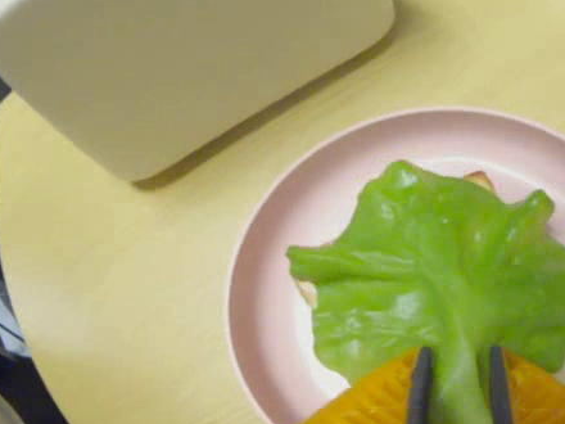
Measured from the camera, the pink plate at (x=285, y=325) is 19.4 centimetres away.
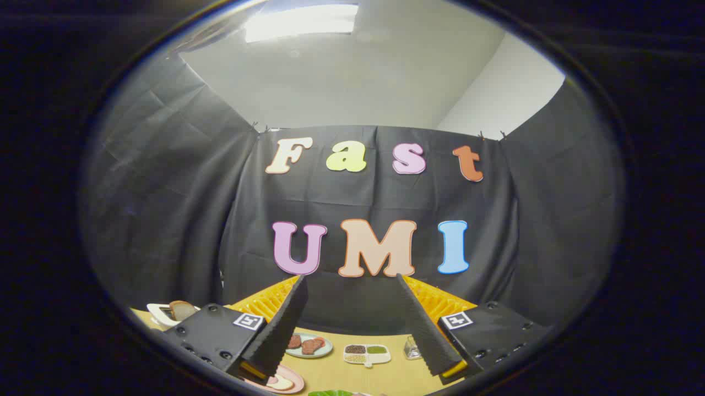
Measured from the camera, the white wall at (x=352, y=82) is 186.3 centimetres away.
